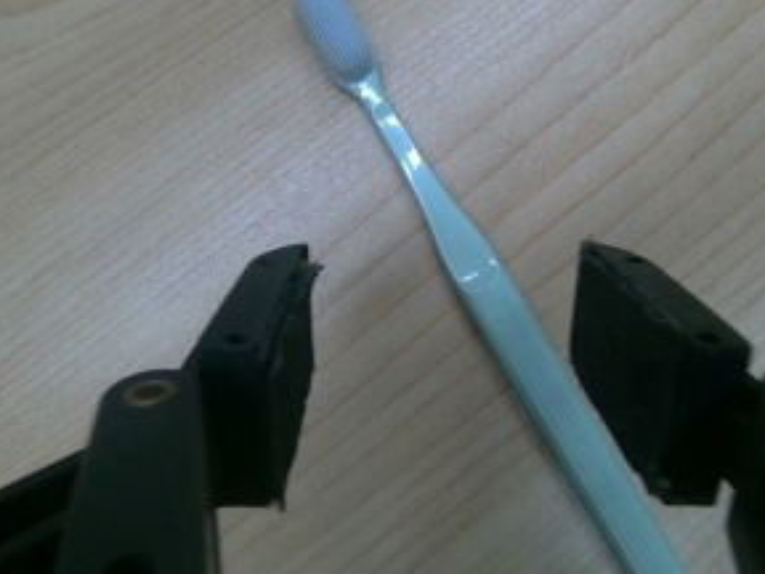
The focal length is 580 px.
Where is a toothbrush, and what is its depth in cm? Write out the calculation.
Position in the image: (487, 288)
Opposite edges: (455, 288), (498, 262)
Apparent span = √((498 − 455)² + (288 − 262)²) = 50 px
Real span ≈ 1.2 cm
Distance = focal length × real span / apparent span = 580 × 1.2 / 50 = 13.9 cm
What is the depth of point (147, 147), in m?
0.144
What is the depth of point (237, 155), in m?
0.144
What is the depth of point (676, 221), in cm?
14.0
